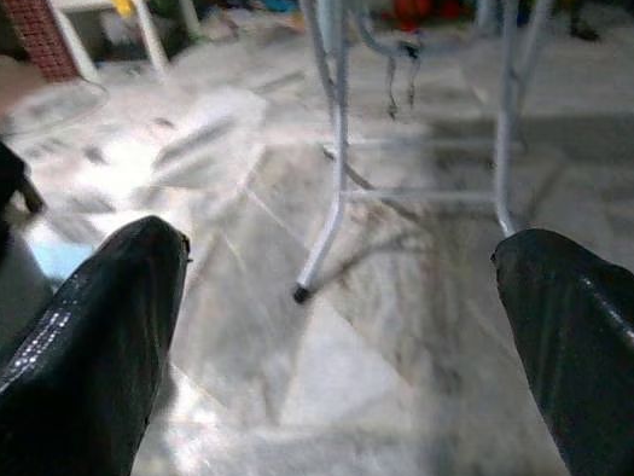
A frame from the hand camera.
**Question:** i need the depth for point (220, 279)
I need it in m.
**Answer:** 1.131 m

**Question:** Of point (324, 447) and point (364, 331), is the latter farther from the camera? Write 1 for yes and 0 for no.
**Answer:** 1

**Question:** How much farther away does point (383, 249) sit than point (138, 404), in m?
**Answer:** 1.066 m

